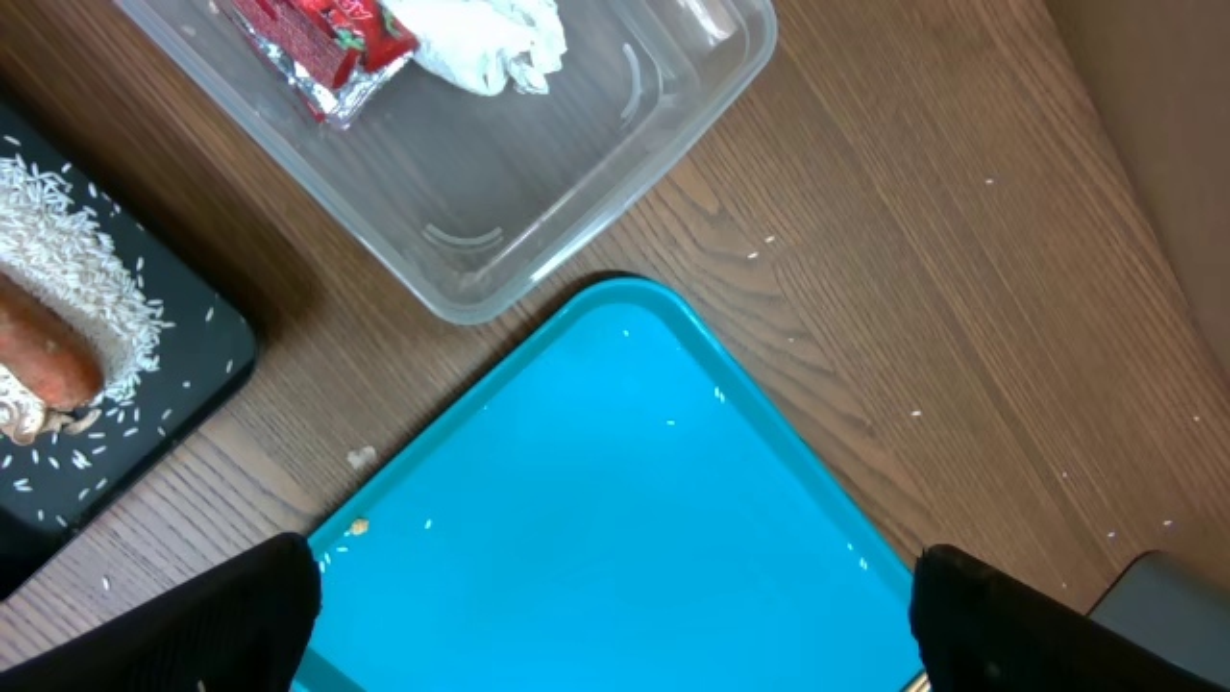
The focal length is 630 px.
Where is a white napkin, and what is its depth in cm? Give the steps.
Location: (492, 39)
Edge pixels: (421, 48), (565, 48)
Size in pixels = 565 − 421 = 144 px
True size ≈ 6.5 cm
Depth = focal length × true size / size in pixels = 630 × 6.5 / 144 = 28.4 cm
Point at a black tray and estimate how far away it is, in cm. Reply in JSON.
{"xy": [206, 352], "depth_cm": 29.9}
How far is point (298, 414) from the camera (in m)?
0.325
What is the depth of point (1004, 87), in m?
0.400
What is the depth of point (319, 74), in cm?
26.0
